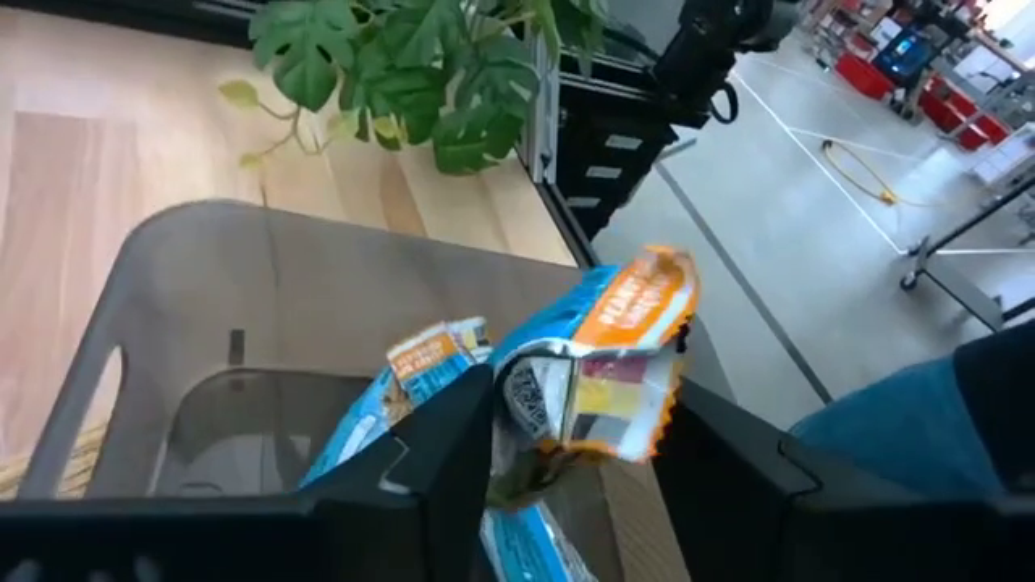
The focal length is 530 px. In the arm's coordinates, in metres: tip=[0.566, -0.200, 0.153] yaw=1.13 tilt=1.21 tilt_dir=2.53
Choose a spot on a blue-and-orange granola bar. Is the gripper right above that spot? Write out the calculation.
Blue-and-orange granola bar: pixel (605, 348)
Spot straight below the gripper: (570, 387)
Offset right in the image ≈ -0.011 m, after correcting for the viewing angle (in raw pixels, the point is right of the landing spot)
Offset up in the image ≈ -0.019 m, after correcting for the viewing angle (in raw pixels, the point is above the landing spot)
Image right, in the arm's axes = (cos(yaw), sin(yaw)) = (cos(1.13), sin(1.13)) = (0.427, 0.904)
Image up, in the arm's axes = (-sin(yaw), cos(yaw)) = (-0.904, 0.427)
Move = offset right × image right + offset up × image up = -0.011 × (0.427, 0.904) + (-0.019) × (-0.904, 0.427) = (0.012, -0.018) m
Target = tip + move = (0.566, -0.200) + (0.012, -0.018) = (0.578, -0.218) m
Length of the move = √(0.012² + (-0.018)²) = 0.022 m
Lined up (within 0.02 m)? 0.022 ≥ 0.02, so no
